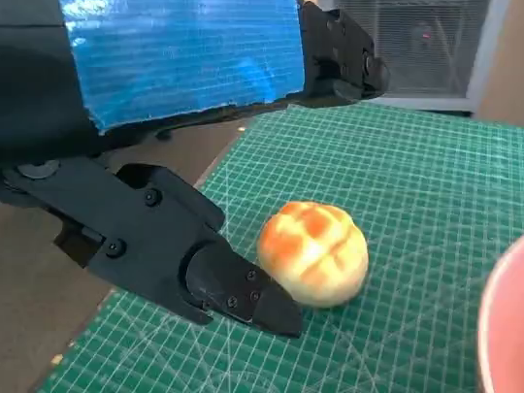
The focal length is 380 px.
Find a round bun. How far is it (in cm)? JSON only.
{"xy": [312, 252], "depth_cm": 24.6}
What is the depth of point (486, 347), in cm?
15.0
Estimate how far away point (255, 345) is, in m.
0.245
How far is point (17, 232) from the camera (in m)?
1.289
